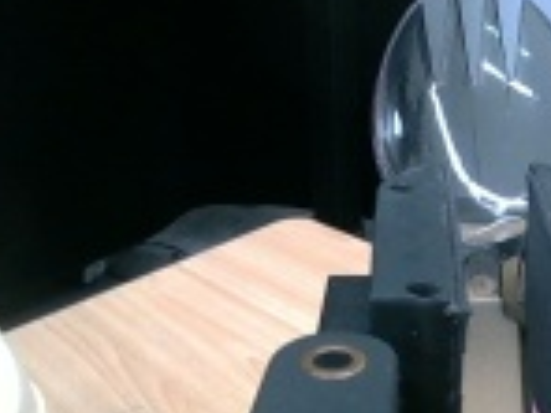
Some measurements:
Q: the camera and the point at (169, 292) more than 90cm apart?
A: no
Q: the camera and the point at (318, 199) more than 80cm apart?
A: yes
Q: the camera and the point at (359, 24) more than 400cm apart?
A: no
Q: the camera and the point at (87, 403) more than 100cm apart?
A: no
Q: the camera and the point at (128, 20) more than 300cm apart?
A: no
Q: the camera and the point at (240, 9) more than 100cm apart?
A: yes
